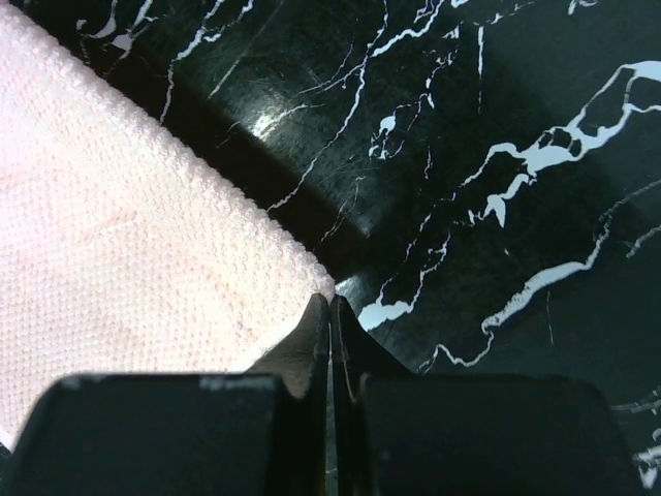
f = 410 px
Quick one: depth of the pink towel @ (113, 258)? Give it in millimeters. It's about 201mm away.
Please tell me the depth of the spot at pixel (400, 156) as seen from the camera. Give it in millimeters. I'd estimate 171mm.
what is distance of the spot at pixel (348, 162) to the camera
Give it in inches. Approximately 6.9in.
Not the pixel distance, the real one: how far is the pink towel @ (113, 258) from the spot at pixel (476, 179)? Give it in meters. Straight line: 0.176m.
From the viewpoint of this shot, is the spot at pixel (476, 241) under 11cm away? no
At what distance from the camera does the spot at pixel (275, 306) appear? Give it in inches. Estimated at 6.6in.
